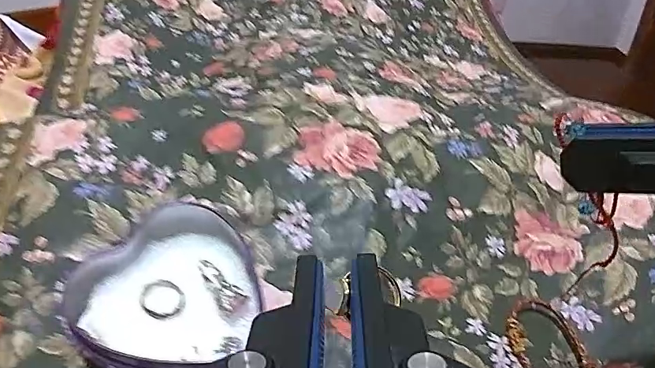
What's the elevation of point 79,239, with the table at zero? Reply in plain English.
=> Its height is 0.0 cm.
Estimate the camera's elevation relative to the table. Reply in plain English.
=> It's 21.6 cm up.
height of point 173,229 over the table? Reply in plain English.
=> Its height is 2.0 cm.
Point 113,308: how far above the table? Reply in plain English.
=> Its height is 1.7 cm.
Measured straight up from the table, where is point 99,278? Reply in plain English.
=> It's 1.8 cm up.
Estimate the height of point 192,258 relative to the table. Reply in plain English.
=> It's 1.9 cm up.
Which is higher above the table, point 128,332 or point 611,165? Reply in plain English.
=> It's point 611,165.
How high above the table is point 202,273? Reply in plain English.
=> It's 1.8 cm up.
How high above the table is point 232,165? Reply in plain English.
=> It's 0.0 cm up.
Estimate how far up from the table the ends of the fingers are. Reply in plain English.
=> I'd estimate 10.4 cm.
